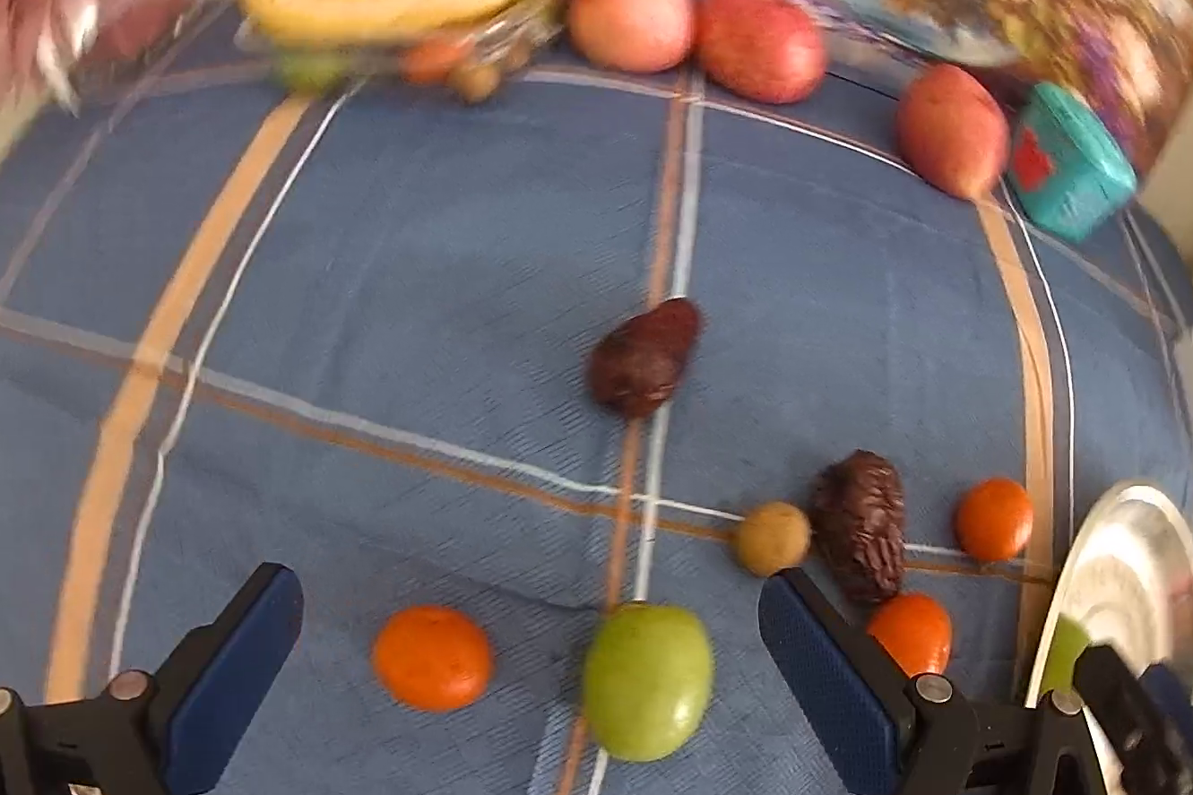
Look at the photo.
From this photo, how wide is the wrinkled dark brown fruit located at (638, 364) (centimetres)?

Approx. 2.9 centimetres.

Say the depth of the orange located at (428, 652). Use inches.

Approx. 5.8 inches.

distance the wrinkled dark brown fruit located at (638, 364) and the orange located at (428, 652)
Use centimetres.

Approx. 11.2 centimetres.

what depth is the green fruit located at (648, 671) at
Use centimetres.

Approx. 13.9 centimetres.

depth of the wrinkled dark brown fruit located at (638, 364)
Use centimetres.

Approx. 17.8 centimetres.

